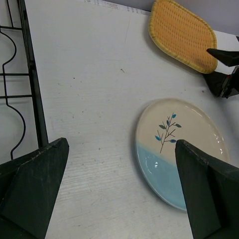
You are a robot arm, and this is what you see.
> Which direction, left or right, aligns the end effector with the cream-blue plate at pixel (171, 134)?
right
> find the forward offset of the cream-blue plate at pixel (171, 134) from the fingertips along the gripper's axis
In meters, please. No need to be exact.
approximately 0.13 m
